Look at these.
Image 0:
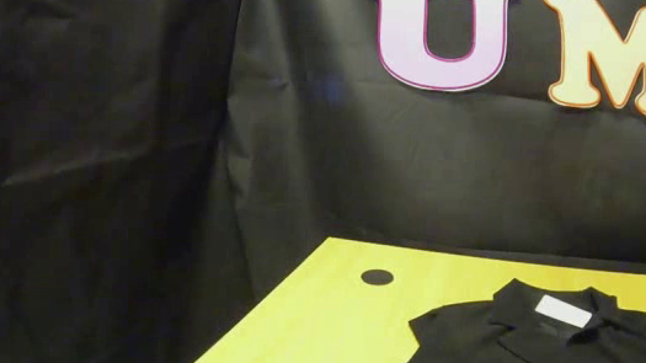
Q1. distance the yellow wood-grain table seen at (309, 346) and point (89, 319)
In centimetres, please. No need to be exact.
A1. 40 cm

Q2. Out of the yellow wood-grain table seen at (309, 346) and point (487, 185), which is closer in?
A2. the yellow wood-grain table seen at (309, 346)

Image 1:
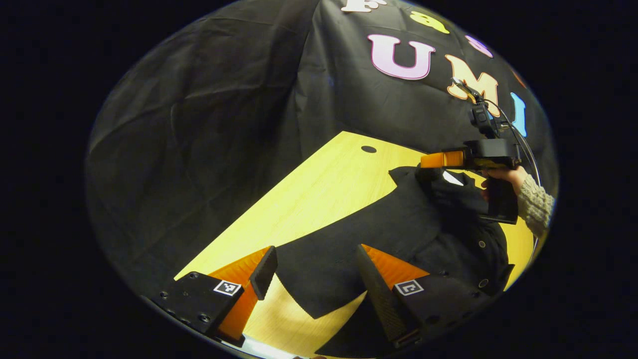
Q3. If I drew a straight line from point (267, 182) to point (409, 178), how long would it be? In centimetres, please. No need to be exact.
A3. 62 cm

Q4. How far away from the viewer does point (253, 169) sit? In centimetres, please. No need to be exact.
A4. 62 cm

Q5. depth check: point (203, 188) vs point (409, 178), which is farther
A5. point (203, 188)

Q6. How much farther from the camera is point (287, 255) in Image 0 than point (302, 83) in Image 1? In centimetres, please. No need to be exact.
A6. 31 cm

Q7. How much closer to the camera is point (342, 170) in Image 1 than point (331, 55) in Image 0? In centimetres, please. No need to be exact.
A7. 42 cm

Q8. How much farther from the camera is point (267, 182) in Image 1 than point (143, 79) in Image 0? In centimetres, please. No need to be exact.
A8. 12 cm

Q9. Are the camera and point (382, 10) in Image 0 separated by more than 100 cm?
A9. no

